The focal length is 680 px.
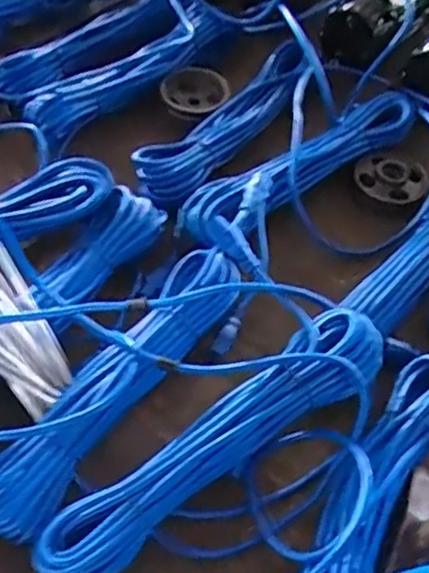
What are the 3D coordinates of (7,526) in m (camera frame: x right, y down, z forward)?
(-0.169, 0.196, 0.529)

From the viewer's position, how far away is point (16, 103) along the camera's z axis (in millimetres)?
876

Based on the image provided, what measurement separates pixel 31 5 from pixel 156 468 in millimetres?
767

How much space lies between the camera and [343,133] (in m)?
0.866

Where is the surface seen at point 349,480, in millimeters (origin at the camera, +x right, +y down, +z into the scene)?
(116, 169, 588)

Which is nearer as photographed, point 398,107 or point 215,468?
point 215,468

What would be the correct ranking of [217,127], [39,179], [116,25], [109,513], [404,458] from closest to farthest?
1. [109,513]
2. [404,458]
3. [39,179]
4. [217,127]
5. [116,25]

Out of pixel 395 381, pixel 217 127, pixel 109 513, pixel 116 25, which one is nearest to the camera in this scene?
pixel 109 513

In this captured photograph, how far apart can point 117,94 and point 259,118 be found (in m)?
0.188

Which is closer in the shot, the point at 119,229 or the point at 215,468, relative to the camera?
the point at 215,468

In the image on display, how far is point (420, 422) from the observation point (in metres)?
0.622

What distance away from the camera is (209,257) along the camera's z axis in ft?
2.281

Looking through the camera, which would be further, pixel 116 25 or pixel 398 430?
pixel 116 25

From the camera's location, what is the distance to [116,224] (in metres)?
0.721

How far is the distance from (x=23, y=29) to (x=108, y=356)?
623 millimetres

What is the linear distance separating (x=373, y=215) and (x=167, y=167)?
0.916ft

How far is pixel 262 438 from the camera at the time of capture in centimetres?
59.0

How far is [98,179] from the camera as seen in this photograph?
73.8 centimetres

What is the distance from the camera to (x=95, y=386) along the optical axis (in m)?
0.597

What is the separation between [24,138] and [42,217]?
6.43 inches

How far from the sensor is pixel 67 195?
0.728 meters

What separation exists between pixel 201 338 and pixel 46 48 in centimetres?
48.1

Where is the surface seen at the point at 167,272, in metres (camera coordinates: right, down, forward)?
(-0.051, -0.014, 0.716)
